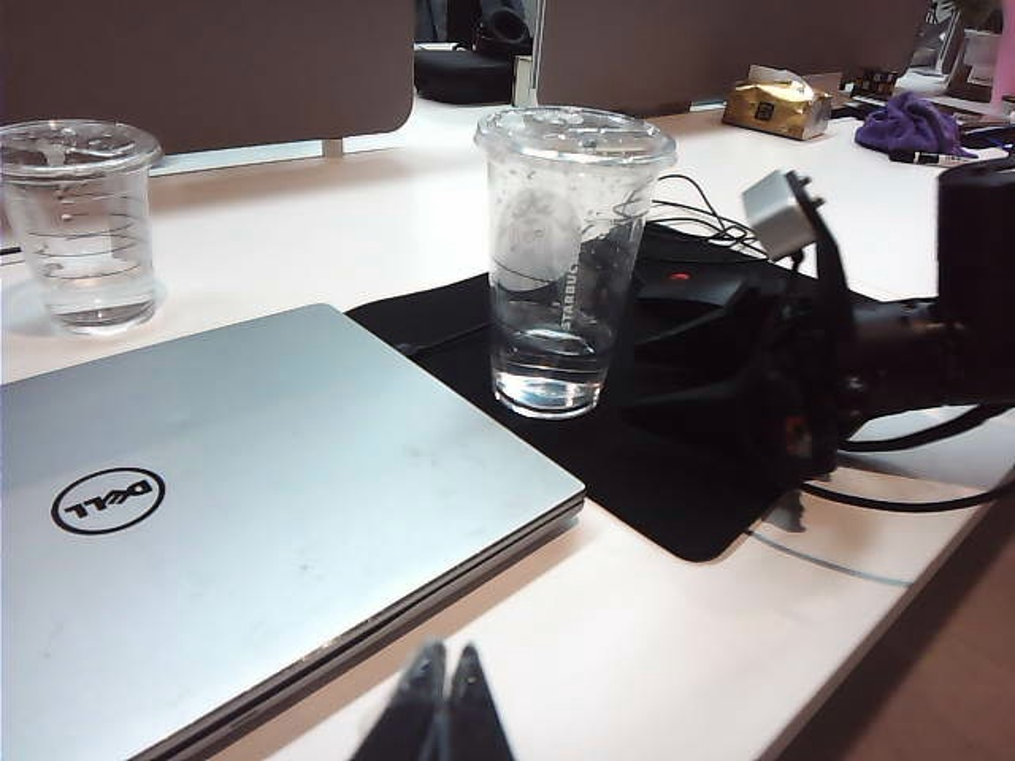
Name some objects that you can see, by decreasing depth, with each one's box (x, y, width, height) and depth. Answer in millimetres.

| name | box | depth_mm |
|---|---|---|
| black headphones | [473, 0, 60, 57] | 1234 |
| black case | [414, 49, 100, 56] | 1115 |
| gold tissue box | [723, 81, 110, 59] | 1106 |
| purple cloth | [855, 92, 120, 65] | 1057 |
| clear plastic cup | [0, 120, 162, 215] | 389 |
| black mouse pad | [349, 231, 436, 330] | 347 |
| clear plastic cup | [476, 106, 200, 313] | 308 |
| silver laptop | [2, 306, 582, 455] | 279 |

